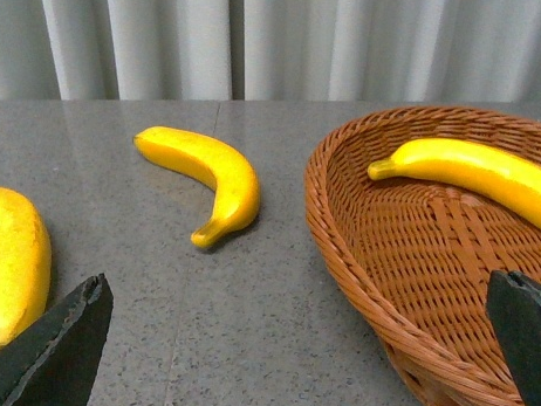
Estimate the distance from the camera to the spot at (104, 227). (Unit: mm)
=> 379 mm.
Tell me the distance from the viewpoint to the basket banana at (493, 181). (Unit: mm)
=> 387 mm.
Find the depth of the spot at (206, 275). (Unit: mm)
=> 336 mm.
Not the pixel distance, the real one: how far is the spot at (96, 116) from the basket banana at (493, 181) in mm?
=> 455 mm.
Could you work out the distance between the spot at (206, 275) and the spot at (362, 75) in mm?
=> 430 mm.
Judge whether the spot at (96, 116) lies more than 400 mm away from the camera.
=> Yes.
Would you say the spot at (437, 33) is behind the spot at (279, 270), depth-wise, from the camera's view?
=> Yes.
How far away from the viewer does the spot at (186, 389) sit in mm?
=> 259 mm.
